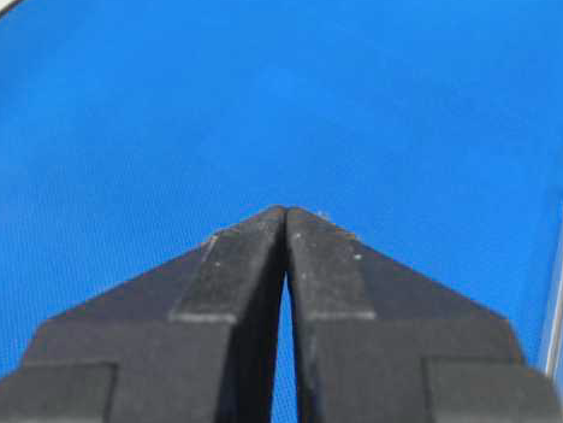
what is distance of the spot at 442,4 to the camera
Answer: 41.8 centimetres
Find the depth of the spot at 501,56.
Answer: 39.5 centimetres
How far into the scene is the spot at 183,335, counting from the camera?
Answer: 8.9 centimetres
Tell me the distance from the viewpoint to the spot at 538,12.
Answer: 42.5 centimetres
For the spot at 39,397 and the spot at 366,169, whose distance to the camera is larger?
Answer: the spot at 366,169
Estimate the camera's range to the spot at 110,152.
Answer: 31.5 centimetres
